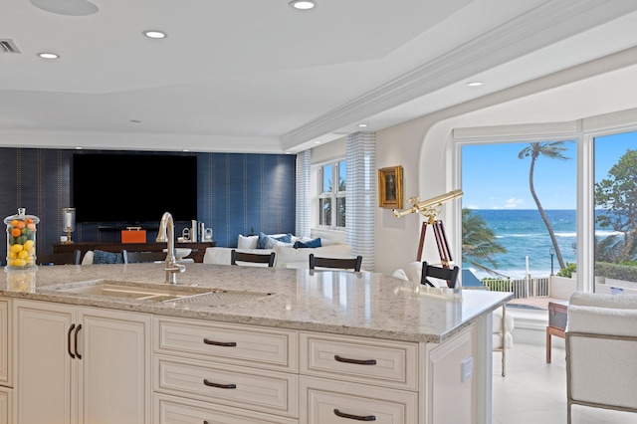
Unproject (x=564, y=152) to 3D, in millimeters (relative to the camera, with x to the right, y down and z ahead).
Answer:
(2641, -635, 5988)

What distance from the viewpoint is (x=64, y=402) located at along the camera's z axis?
262 cm

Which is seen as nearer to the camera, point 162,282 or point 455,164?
point 162,282

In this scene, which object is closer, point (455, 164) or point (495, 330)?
point (495, 330)

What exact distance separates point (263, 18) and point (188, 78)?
145 centimetres

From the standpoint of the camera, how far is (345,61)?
3598 mm

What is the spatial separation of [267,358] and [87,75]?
9.04 feet

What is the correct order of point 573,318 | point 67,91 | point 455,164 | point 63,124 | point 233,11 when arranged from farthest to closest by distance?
point 63,124 > point 455,164 > point 67,91 > point 573,318 > point 233,11

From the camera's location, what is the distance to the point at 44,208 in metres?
9.91

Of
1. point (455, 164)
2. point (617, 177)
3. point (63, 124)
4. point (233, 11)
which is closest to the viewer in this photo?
point (233, 11)

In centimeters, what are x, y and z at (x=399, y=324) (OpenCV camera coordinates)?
(29, 41, 201)

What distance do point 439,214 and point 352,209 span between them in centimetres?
145

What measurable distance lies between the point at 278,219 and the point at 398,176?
188 inches

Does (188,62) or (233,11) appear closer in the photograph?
(233,11)

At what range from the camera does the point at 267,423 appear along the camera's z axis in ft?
7.06

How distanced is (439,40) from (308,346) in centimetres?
273

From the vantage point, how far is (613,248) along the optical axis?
5.54 metres

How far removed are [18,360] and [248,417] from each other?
4.35ft

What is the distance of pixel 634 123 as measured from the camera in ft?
17.0

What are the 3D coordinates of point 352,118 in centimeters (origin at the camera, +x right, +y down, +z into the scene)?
(40, -107, 644)

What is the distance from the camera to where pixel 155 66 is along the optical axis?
145 inches

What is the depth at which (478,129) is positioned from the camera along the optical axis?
640cm

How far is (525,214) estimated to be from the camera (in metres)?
6.31
